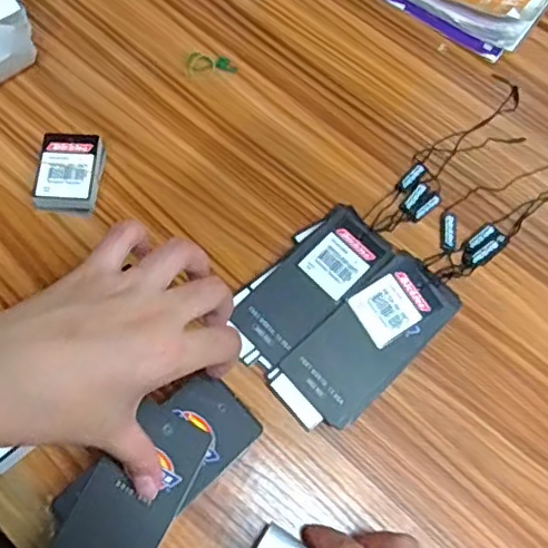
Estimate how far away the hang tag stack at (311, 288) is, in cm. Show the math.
Opposite edges: (240, 358), (372, 232)
True size ≈ 11.9 cm
Apparent size = sqrt((372 - 240)^2 + (358 - 232)^2) = 182 px
Focal length ≈ 630 px
Depth = focal length * true size / apparent size = 630 * 11.9 / 182 = 41.2 cm
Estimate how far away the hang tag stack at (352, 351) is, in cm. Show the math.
Opposite edges: (293, 415), (433, 276)
True size ≈ 12.3 cm
Apparent size = sqrt((433 - 293)^2 + (415 - 276)^2) = 197 px
Depth = focal length * true size / apparent size = 630 * 12.3 / 197 = 39.3 cm
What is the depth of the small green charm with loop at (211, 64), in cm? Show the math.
Opposite edges: (185, 63), (236, 65)
True size ≈ 4.0 cm
Apparent size = sqrt((236 - 185)^2 + (65 - 63)^2) = 51 px
Depth = focal length * true size / apparent size = 630 * 4.0 / 51 = 49.4 cm
